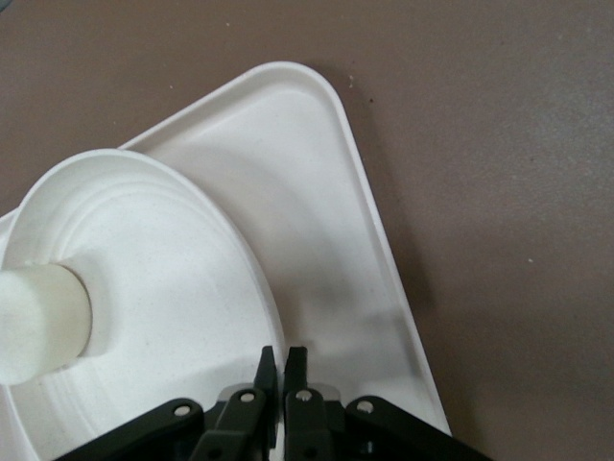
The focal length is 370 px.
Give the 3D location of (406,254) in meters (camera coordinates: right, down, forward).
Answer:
(0.040, 0.009, 0.155)

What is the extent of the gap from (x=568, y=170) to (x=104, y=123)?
0.777ft

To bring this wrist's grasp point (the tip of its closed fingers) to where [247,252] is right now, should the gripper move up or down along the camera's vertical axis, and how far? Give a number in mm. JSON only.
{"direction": "up", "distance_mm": 51}

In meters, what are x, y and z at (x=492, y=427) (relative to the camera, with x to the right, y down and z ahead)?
(0.072, 0.077, 0.144)

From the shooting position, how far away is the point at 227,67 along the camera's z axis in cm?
18.5

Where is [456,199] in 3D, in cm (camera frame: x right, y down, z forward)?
(5.8, -1.3, 14.6)

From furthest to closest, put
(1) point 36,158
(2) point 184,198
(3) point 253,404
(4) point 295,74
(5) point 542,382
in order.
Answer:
1. (1) point 36,158
2. (2) point 184,198
3. (4) point 295,74
4. (5) point 542,382
5. (3) point 253,404

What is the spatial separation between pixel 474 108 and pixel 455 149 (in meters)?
0.017

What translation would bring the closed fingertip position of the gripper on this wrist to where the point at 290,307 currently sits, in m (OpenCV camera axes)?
(0.002, -0.024, 0.013)

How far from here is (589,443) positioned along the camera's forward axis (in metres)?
0.132

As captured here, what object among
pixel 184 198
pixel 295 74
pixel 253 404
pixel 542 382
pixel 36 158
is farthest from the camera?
pixel 36 158

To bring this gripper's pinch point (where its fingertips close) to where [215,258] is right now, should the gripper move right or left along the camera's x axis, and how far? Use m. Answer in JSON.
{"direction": "left", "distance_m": 0.036}

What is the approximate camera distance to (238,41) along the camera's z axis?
18.2 centimetres

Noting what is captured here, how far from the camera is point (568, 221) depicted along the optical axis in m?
0.132

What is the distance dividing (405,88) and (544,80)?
50 millimetres

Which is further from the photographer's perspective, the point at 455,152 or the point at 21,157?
the point at 21,157

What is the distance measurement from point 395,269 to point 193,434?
0.094m

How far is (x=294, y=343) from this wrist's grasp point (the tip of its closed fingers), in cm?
1.5

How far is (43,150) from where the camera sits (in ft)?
0.796

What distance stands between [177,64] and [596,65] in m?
0.186

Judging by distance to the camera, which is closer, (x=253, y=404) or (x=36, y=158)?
(x=253, y=404)

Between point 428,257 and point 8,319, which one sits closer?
point 428,257

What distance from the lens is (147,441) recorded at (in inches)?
3.78

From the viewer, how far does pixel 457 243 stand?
0.481ft

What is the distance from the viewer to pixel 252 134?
18.0cm

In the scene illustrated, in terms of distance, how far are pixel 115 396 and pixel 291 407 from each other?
0.535 ft

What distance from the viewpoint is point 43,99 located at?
0.241m
